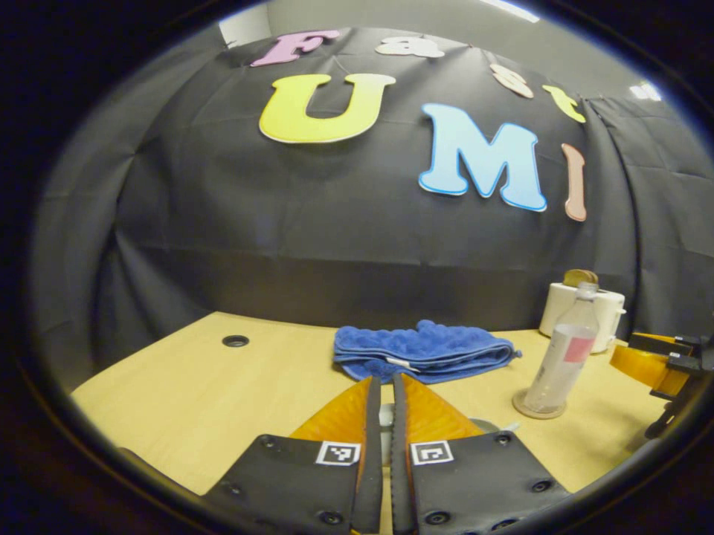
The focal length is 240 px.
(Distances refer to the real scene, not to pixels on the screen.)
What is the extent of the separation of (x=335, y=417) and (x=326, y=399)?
23.7cm

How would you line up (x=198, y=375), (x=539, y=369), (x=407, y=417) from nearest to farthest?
(x=407, y=417), (x=539, y=369), (x=198, y=375)

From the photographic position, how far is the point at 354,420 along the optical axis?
3.33 inches

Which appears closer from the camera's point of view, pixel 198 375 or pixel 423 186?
pixel 198 375

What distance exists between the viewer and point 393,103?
50.6cm

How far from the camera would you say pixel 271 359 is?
15.15 inches

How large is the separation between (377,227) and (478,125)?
1.496ft

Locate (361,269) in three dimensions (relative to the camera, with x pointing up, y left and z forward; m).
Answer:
(-0.005, -0.010, 0.533)

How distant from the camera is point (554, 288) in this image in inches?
18.76

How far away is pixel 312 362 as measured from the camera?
391 millimetres

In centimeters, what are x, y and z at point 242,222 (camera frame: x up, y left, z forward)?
(12.2, 27.7, 51.9)

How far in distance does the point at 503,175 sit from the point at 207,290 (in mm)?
859

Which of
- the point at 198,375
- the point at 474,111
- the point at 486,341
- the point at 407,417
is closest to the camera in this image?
the point at 407,417

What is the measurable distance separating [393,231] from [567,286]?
491 millimetres

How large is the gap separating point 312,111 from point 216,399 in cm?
71.4

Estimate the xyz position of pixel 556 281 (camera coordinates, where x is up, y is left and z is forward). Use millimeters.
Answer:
(-45, -578, 514)

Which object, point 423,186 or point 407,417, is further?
point 423,186

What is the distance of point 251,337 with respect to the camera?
46.2 cm

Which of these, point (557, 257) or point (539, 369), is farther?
point (557, 257)

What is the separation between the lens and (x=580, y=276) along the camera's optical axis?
39.7cm

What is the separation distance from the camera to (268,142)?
49.4cm

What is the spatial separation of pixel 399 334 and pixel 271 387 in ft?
0.878

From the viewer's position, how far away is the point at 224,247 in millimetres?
525
